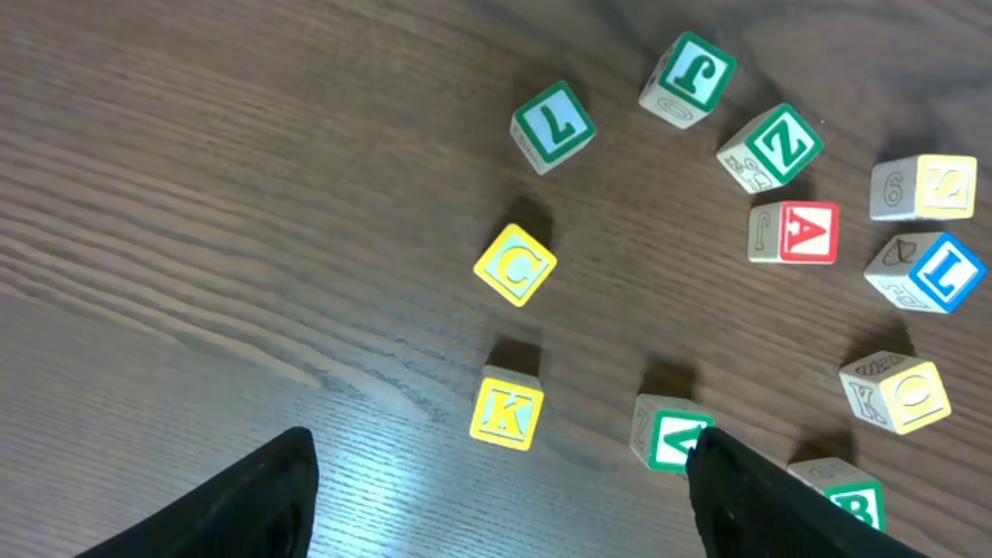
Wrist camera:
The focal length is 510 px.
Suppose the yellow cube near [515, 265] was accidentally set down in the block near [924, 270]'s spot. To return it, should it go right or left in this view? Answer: Left.
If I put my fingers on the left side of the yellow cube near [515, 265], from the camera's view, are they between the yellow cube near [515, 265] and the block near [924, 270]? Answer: No.
